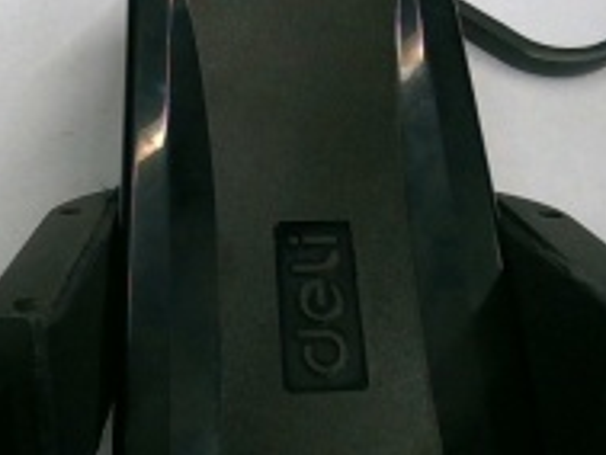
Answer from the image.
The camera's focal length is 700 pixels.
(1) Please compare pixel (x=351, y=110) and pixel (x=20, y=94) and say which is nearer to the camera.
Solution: Pixel (x=351, y=110)
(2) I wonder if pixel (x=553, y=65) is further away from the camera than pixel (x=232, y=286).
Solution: Yes
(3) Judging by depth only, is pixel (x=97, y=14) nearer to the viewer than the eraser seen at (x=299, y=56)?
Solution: No
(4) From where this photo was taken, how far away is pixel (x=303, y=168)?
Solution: 0.085 meters
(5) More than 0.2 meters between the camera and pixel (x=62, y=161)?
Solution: No
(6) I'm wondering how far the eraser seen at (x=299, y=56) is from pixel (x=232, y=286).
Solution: 0.032 meters
